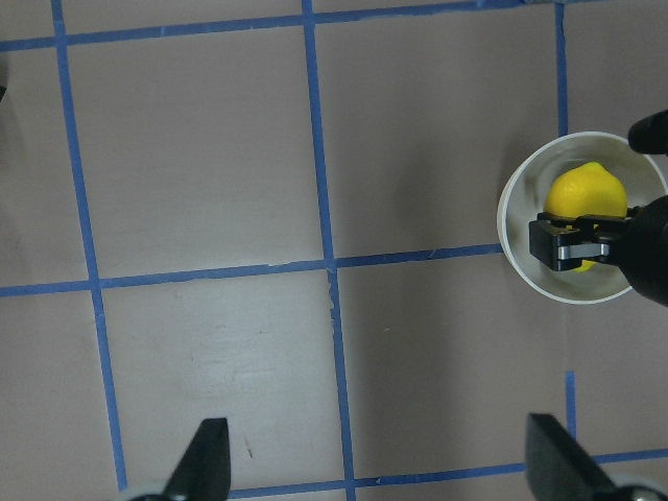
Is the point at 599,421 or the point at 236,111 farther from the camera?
the point at 599,421

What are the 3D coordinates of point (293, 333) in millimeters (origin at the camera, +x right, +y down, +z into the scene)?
(-46, 87, 498)

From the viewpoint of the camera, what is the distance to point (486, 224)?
489 millimetres

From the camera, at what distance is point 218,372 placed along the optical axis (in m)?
0.50

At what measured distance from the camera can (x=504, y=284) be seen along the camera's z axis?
496 millimetres

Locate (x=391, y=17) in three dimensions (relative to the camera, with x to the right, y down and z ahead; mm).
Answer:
(51, -224, 464)

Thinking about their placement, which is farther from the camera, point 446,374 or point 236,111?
point 446,374

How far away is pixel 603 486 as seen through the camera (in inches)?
4.30

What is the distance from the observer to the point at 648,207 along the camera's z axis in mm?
328

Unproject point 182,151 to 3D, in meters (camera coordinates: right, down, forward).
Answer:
(-0.154, -0.096, 0.475)

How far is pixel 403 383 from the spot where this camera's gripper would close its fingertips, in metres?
0.36

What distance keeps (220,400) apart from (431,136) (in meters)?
0.35

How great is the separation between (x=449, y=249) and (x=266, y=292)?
0.627 ft

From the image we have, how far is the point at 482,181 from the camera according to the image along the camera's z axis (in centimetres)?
48.4

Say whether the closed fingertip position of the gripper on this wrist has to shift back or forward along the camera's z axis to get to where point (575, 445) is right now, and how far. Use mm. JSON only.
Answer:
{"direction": "back", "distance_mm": 37}

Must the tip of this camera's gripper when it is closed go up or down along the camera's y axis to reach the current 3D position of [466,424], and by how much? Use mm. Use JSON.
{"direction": "down", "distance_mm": 127}

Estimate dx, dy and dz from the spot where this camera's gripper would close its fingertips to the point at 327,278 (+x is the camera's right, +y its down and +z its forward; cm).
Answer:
(-2.3, -2.9, 33.2)

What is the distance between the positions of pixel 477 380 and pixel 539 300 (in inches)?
4.15

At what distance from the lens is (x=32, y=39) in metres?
0.46

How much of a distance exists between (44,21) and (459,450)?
600 millimetres

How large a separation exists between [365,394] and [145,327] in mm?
238

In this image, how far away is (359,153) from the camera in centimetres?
47.9

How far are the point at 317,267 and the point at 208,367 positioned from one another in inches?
6.10

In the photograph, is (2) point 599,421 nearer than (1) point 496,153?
No

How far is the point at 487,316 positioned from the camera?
1.641ft
